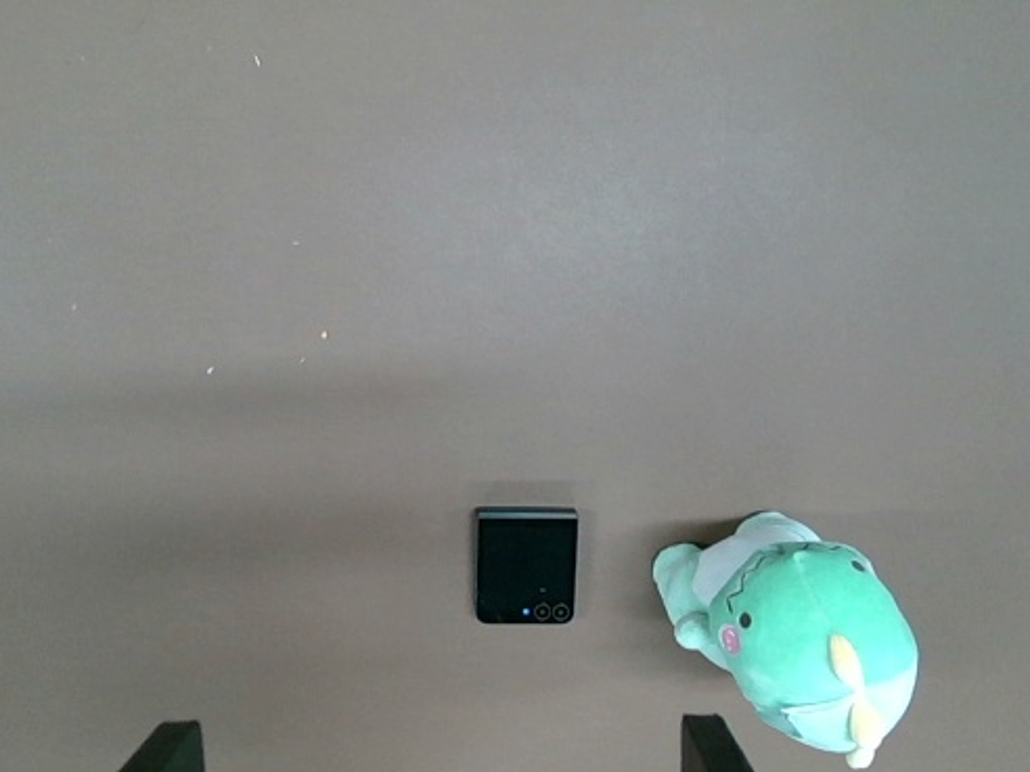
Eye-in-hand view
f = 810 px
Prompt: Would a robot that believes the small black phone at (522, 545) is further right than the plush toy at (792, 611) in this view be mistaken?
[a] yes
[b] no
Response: a

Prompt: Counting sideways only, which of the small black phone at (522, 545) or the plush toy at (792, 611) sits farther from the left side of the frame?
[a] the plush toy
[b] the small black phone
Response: a

